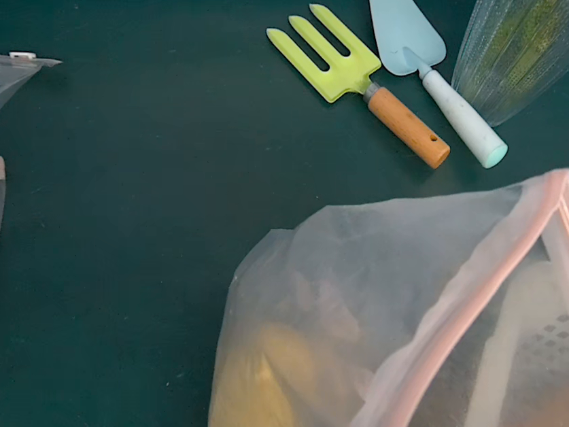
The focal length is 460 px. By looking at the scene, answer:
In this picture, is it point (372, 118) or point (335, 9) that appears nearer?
point (372, 118)

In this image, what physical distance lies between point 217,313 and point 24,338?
11.1 cm

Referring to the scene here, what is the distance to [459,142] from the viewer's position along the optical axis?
1.262 ft

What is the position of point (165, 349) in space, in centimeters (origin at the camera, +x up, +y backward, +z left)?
(-8.2, -30.8, 7.2)

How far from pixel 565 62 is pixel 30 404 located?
1.363ft

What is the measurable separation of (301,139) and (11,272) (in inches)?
8.23

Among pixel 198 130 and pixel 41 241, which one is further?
pixel 198 130

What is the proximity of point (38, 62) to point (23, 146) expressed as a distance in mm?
62

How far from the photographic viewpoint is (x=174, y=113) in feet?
1.220

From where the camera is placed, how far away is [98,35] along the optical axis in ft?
1.282

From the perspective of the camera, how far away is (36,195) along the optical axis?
0.340m

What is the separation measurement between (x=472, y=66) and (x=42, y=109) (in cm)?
32.5

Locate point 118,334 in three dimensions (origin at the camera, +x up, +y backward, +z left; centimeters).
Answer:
(-7.2, -31.0, 10.0)

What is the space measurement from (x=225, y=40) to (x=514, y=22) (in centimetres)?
22.9

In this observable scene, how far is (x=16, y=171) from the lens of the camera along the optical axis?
1.133 ft

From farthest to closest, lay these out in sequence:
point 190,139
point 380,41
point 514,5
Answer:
point 380,41 > point 190,139 > point 514,5

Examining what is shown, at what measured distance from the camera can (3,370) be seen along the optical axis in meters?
0.299

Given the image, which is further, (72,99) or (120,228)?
(72,99)

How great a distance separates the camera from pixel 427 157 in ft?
1.186

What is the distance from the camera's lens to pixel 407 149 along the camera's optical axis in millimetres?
377

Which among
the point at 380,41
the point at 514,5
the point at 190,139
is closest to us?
the point at 514,5

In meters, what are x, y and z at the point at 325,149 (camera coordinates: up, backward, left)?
(0.046, -0.371, -0.036)

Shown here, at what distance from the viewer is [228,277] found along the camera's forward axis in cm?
32.7
